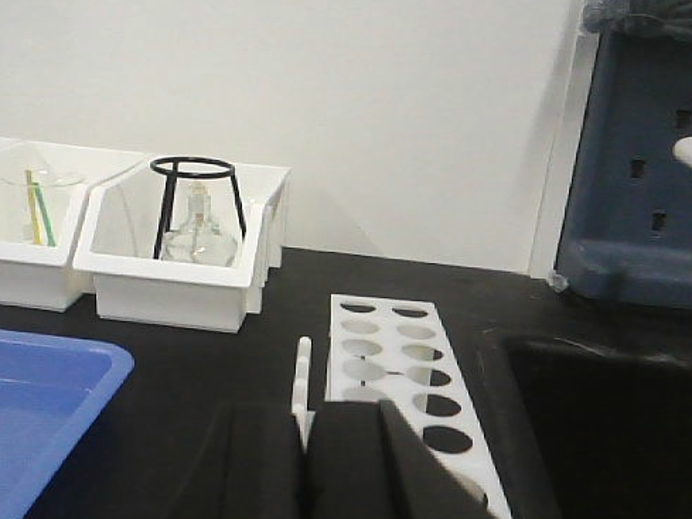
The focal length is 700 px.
(1) Camera distance of the spot at pixel x=522, y=330 in millimetres?
Solution: Maybe 685 millimeters.
(2) Camera distance of the spot at pixel x=621, y=293 in millimetres?
Solution: Maybe 734 millimeters.
(3) Camera distance of the spot at pixel x=562, y=115 in millimetres?
Solution: Maybe 791 millimeters.
(4) Camera distance of the spot at pixel x=6, y=311 in millimetres?
Solution: Maybe 612 millimeters.
(5) Camera distance of the spot at pixel x=637, y=215 in millimetres?
Solution: Maybe 796 millimeters.
(6) Camera distance of the spot at pixel x=527, y=62 in millimetres?
Solution: Maybe 786 millimeters.
(7) From where this photo was taken, how far away is the spot at pixel x=167, y=318 in millimetres?
Solution: I'd estimate 612 millimeters.
